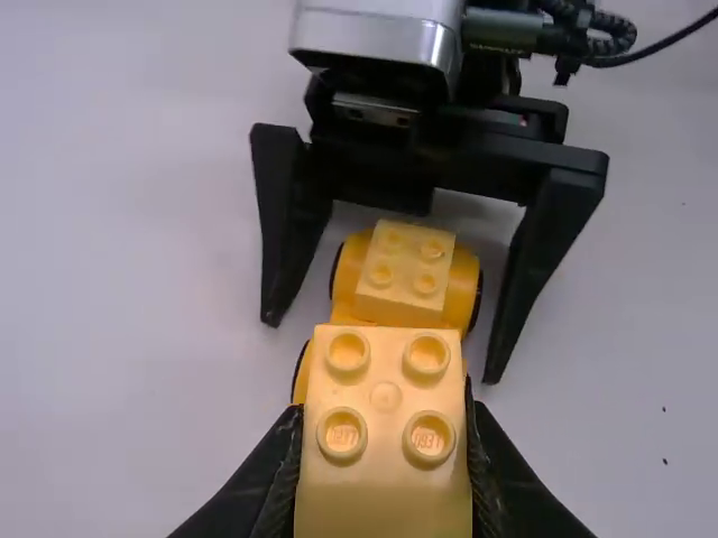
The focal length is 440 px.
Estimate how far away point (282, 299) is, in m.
0.18
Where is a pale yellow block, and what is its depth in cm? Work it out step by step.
Pixel: (402, 283)
Opposite edges: (363, 268), (448, 283)
Size in pixels = √((448 - 363)² + (283 - 268)²) = 86 px
True size ≈ 3.1 cm
Depth = focal length × true size / size in pixels = 440 × 3.1 / 86 = 15.9 cm
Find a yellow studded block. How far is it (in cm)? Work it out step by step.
Pixel: (397, 402)
Opposite edges: (304, 431), (465, 431)
Size in pixels = 465 - 304 = 161 px
True size ≈ 3.1 cm
Depth = focal length × true size / size in pixels = 440 × 3.1 / 161 = 8.5 cm
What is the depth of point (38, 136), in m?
0.26
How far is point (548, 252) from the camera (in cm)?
15.0
